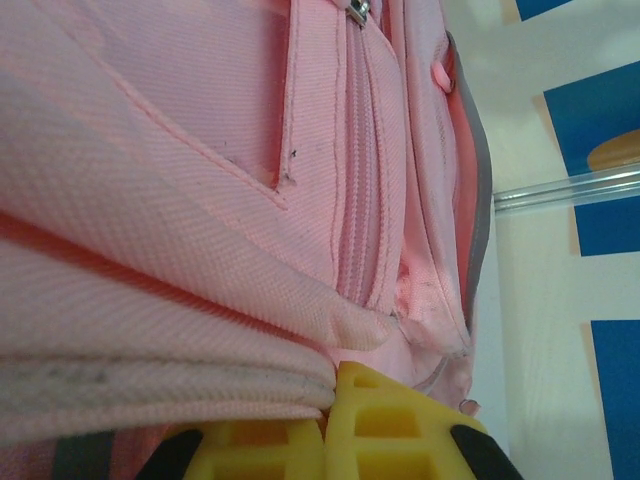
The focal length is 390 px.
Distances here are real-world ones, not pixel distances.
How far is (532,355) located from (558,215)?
0.262m

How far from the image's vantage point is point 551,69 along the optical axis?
48.1cm

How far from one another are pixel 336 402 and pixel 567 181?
2.567 feet

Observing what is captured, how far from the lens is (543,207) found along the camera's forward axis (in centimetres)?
74.5

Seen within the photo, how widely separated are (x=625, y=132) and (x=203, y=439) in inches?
28.38

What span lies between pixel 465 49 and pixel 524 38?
0.064 metres

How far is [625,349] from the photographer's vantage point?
60.5 cm

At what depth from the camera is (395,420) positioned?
72 mm

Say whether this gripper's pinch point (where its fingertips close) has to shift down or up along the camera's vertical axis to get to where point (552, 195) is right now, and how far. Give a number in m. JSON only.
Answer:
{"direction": "up", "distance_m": 0.113}

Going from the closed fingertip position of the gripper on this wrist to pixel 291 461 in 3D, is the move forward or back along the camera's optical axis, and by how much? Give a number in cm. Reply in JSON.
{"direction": "back", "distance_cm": 3.7}

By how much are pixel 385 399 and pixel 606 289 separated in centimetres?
73.7

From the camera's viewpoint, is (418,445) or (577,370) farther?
(577,370)

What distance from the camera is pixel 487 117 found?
57.1cm

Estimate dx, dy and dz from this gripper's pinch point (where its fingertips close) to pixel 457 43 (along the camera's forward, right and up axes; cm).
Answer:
(36.3, 15.8, 26.2)

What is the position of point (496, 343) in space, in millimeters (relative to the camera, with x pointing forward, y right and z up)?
(628, 282, -170)

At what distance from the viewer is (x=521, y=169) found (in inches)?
27.06

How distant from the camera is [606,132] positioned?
1.901 feet

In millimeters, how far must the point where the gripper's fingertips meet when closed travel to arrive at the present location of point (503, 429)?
629

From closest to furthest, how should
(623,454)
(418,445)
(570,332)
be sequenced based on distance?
(418,445)
(623,454)
(570,332)

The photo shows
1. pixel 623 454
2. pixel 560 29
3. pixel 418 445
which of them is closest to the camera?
pixel 418 445

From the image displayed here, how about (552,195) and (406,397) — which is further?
(552,195)

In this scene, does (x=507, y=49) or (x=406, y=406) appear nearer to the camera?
(x=406, y=406)

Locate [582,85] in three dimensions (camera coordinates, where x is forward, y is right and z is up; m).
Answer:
(0.501, 0.337, 0.196)

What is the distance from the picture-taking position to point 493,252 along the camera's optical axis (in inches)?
27.54

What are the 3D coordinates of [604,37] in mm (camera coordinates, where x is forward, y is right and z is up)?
(434, 316, 223)

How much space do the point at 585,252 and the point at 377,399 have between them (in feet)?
2.488

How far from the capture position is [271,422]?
6.4cm
